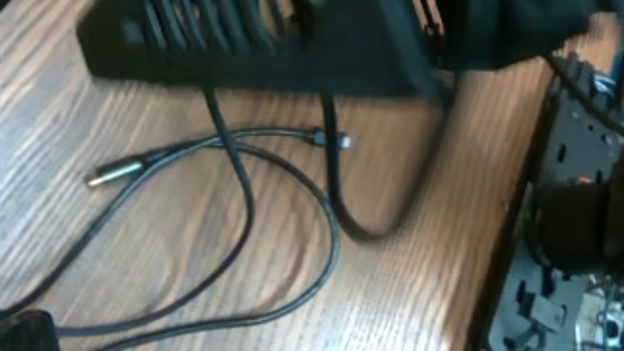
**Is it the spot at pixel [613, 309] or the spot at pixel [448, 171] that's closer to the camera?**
The spot at pixel [448, 171].

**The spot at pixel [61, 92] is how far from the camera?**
0.357 m.

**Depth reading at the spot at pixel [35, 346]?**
0.093 m.

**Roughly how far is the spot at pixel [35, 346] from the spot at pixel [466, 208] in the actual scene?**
0.386 m.

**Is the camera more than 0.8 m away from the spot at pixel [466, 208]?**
No.

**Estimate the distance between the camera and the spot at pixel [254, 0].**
0.116 m.

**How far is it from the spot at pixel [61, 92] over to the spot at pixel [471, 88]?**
0.282 m.

